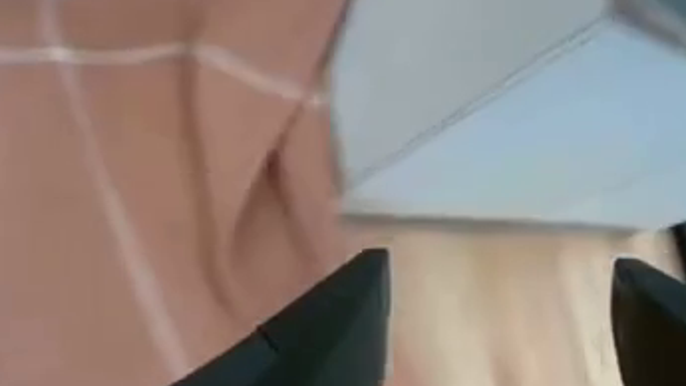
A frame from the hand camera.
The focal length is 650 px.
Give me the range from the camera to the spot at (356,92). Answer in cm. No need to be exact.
30
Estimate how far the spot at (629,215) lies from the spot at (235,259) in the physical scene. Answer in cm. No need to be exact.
24
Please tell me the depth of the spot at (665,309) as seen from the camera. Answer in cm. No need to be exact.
8
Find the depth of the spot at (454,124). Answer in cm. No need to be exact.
24
